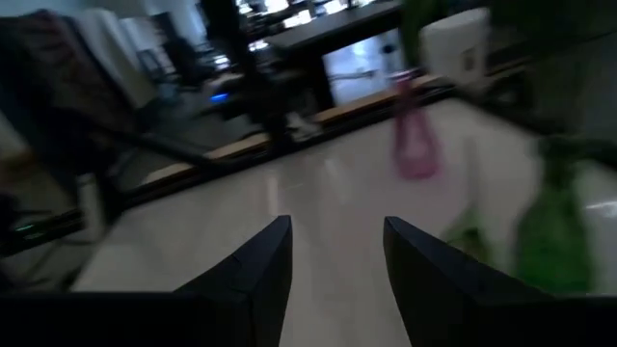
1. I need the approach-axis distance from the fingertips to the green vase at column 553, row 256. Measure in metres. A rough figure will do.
0.11 m.
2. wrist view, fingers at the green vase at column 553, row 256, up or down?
Direction: down.
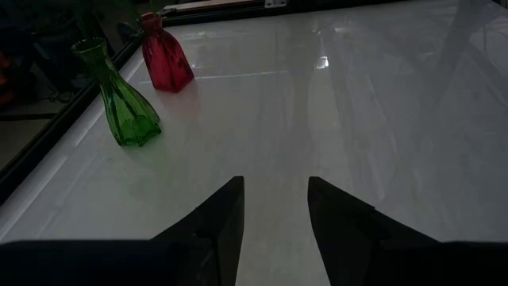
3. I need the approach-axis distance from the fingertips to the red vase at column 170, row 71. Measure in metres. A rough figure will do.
0.31 m.
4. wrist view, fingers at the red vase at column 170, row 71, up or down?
Direction: up.
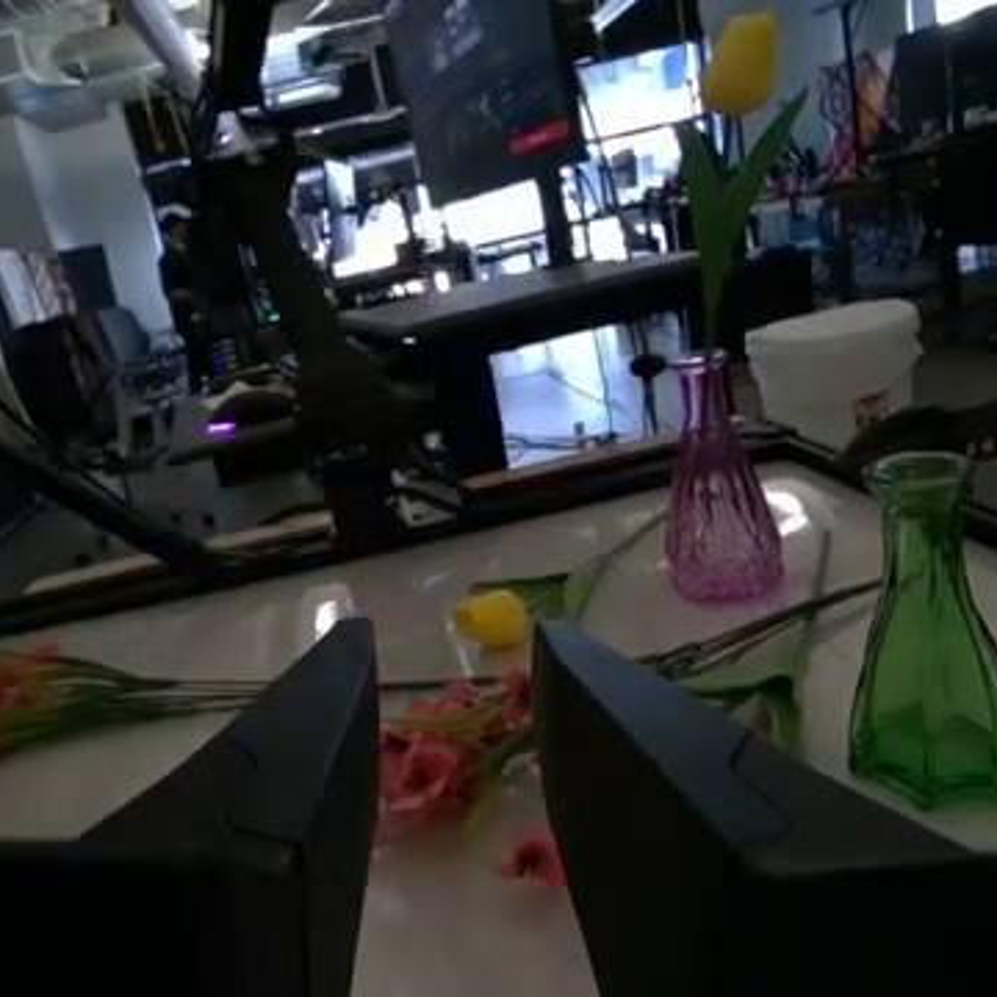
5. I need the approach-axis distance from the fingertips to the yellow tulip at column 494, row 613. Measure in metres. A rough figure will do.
0.39 m.
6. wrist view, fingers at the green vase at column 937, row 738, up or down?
Direction: down.
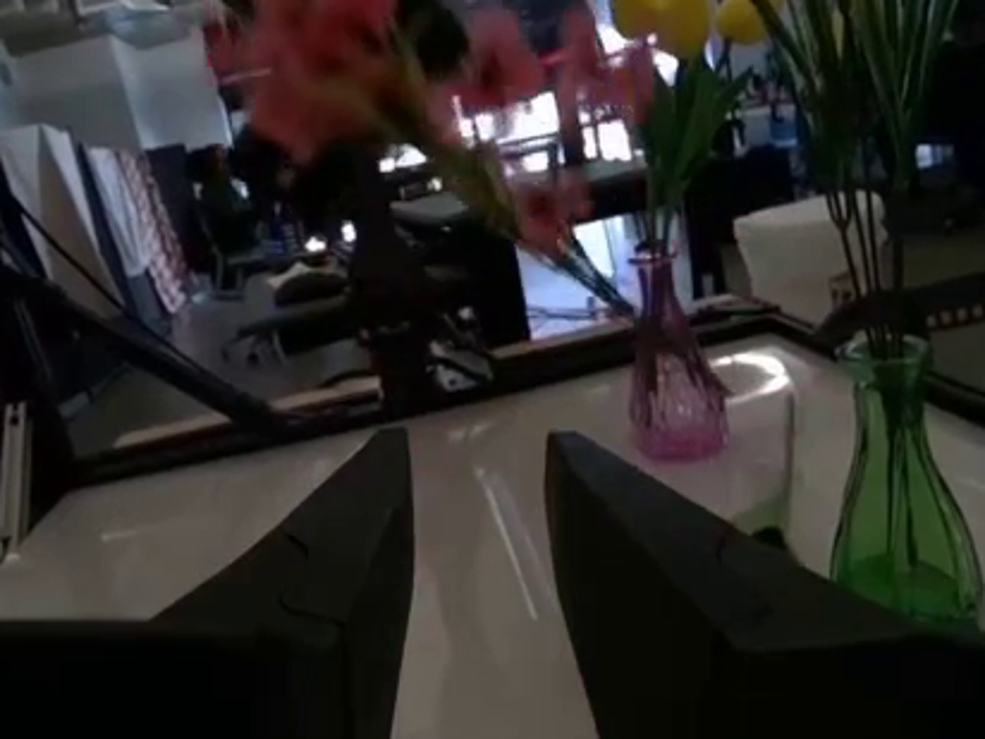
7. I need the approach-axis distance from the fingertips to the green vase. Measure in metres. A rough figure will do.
0.18 m.
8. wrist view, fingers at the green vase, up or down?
Direction: down.
